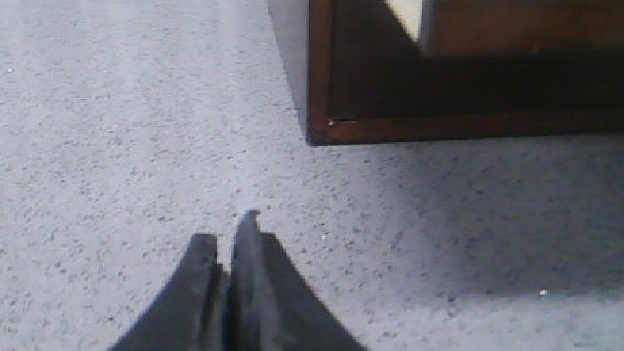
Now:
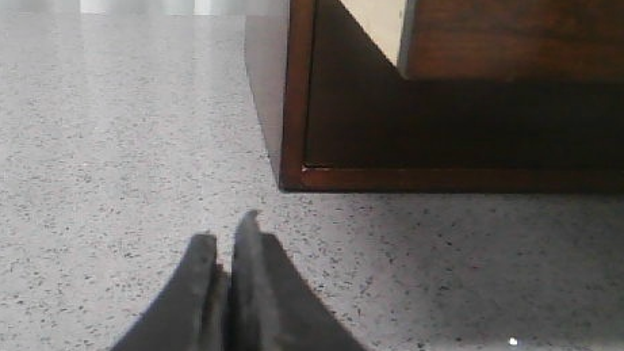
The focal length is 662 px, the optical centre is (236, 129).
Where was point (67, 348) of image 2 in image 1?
[109, 315]
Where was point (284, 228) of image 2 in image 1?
[313, 184]
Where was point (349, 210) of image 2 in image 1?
[378, 162]
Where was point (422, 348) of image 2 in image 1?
[453, 303]
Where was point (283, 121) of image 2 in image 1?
[308, 76]
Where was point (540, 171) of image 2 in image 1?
[572, 112]
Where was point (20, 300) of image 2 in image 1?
[63, 268]
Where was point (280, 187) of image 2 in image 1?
[308, 141]
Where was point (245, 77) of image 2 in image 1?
[269, 22]
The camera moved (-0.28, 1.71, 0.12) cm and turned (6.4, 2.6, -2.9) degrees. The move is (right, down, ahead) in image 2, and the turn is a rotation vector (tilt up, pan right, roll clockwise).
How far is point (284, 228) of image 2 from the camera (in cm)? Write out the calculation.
In image 1: (313, 184)
Lens distortion: small
Corrected for the turn = (313, 184) rotated by (-6.4, -2.6, 2.9) degrees = (279, 262)
Shift in y = 262 − 228 = 34 px
Pixels from centre = 262 − 129 = 133 px
Depth = (focal length × move down − pixels from centre × move ahead) / shift = (662 × 1.71 − 133 × 0.12) / 34 = (1132.02 − 15.96) / 34 = 1116.06 / 34 = 32.8 cm
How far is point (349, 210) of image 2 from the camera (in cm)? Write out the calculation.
In image 1: (378, 162)
Lens distortion: small
Corrected for the turn = (378, 162) rotated by (-6.4, -2.6, 2.9) degrees = (345, 243)
Shift in y = 243 − 210 = 33 px
Pixels from centre = 243 − 129 = 114 px
Depth = (focal length × move down − pixels from centre × move ahead) / shift = (662 × 1.71 − 114 × 0.12) / 33 = (1132.02 − 13.68) / 33 = 1118.34 / 33 = 33.9 cm
